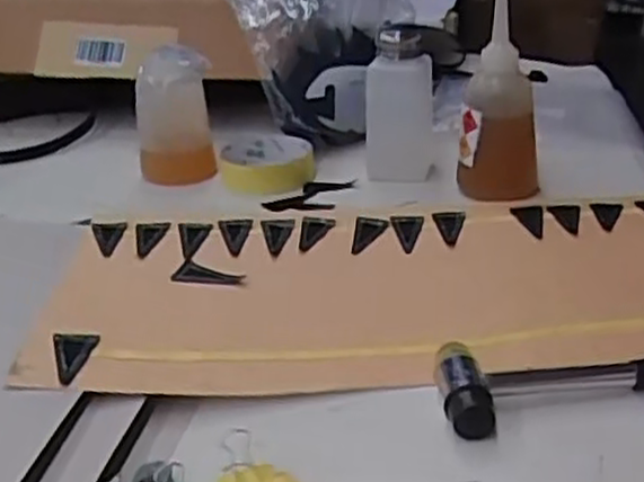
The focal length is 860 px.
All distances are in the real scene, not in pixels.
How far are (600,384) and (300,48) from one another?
530 millimetres

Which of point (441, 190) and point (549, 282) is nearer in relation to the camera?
point (549, 282)

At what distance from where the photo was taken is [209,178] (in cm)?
78.2

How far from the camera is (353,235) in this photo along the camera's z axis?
615 millimetres

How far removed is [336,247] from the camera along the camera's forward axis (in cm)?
60.0

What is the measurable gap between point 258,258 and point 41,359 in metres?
0.17

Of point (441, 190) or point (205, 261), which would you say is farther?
point (441, 190)

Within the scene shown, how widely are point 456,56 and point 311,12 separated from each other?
0.25 m

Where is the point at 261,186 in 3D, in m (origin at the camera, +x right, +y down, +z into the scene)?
(-0.051, -0.046, 0.727)

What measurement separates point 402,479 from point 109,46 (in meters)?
0.62

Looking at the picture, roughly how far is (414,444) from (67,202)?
1.417 ft

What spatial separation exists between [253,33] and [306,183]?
157mm

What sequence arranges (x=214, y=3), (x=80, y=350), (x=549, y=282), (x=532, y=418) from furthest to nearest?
(x=214, y=3), (x=549, y=282), (x=80, y=350), (x=532, y=418)

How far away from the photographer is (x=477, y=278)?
1.816ft

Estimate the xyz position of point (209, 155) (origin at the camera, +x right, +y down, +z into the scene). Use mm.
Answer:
(-101, -77, 779)

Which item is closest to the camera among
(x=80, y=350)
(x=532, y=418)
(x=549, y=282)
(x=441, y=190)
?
(x=532, y=418)

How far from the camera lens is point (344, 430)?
438 millimetres

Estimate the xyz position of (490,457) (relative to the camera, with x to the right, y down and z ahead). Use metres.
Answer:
(0.081, 0.105, 0.412)

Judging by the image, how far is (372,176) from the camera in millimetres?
753

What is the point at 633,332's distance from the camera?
500mm

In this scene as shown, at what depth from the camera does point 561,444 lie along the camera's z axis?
0.42m

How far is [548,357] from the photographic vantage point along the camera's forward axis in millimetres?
488
